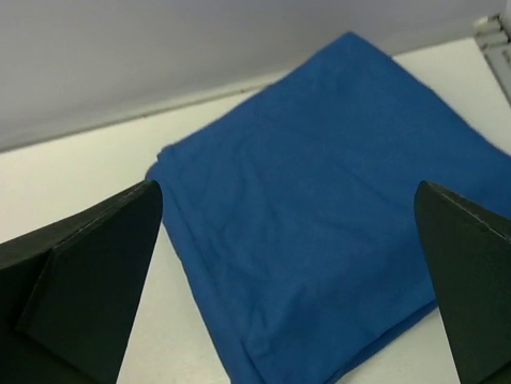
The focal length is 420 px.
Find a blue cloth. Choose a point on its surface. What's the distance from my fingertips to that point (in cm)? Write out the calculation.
Where the fingertips would meet: pixel (279, 183), depth ≈ 14.9 cm
Blue cloth: pixel (288, 195), depth ≈ 51.3 cm
Forward = object depth - fingertip depth = 51.3 - 14.9 = 36.4 cm
Right of the fingertips ≈ 0.4 cm
Down from the fingertips ≈ 6.0 cm
Distance = √(forward² + right² + down²) = √(36.4² + 0.4² + 6.0²) = 36.9 cm
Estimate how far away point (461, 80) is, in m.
0.63
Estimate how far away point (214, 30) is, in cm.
65.6
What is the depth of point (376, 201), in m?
0.48
